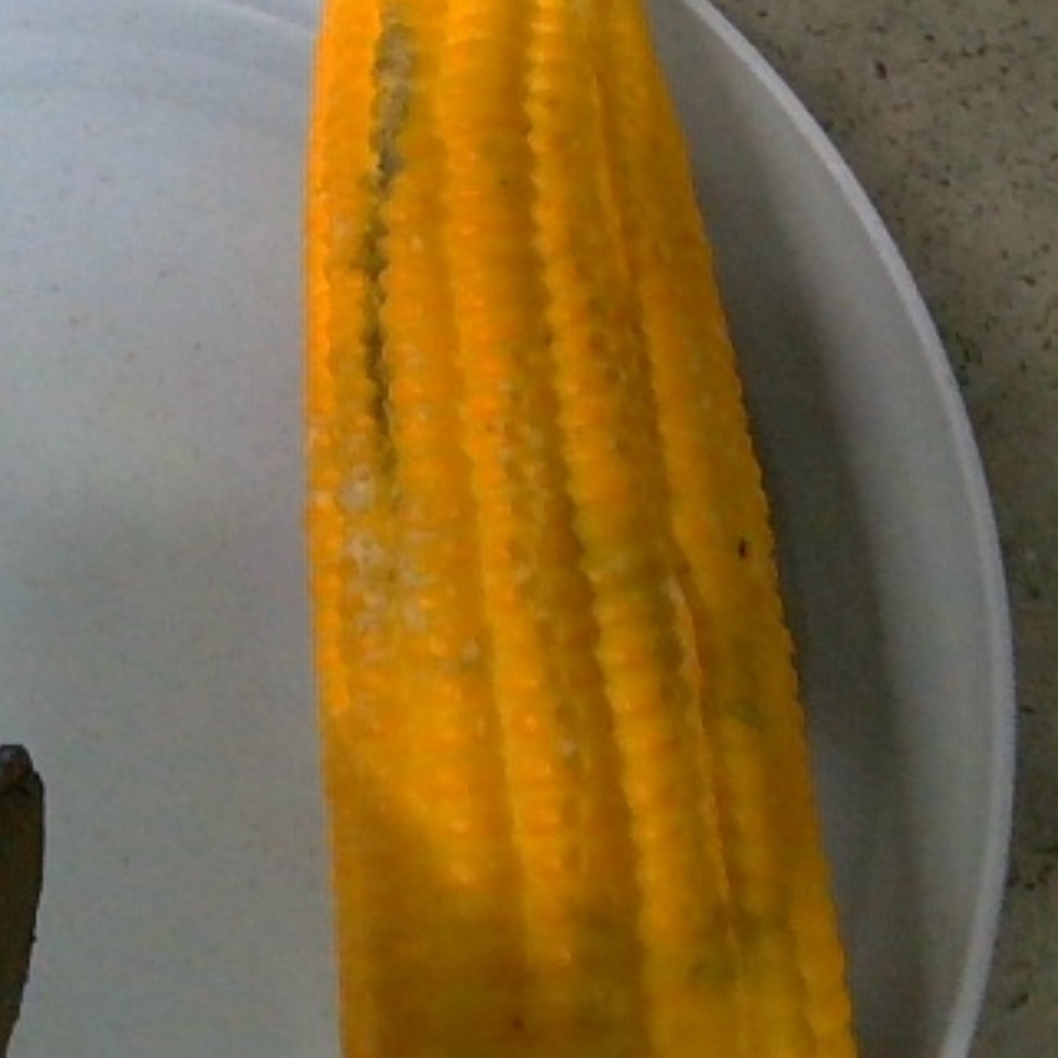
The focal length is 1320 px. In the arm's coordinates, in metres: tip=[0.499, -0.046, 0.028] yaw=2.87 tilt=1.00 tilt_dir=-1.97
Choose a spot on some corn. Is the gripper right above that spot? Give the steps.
Corn: pixel (555, 604)
Spot straight below the gripper: (527, 816)
Error right in the picture ~ 0.002 m
Error up in the picture ~ 0.018 m
Picture right, in the arm's axes = (cos(yaw), sin(yaw)) = (cos(2.87), sin(2.87)) = (-0.963, 0.268)
Picture up, in the arm's axes = (-sin(yaw), cos(yaw)) = (-0.268, -0.963)
Move = error right * picture right + error up * picture up = 0.002 * (-0.963, 0.268) + 0.018 * (-0.268, -0.963) = (-0.007, -0.017) m
New position = tip + move = (0.499, -0.046) + (-0.007, -0.017) = (0.492, -0.063) m
Length of the move = sqrt((-0.007)**2 + (-0.017)**2) = 0.018 m
Lined up (within 0.02 m)? 0.018 < 0.02, so yes
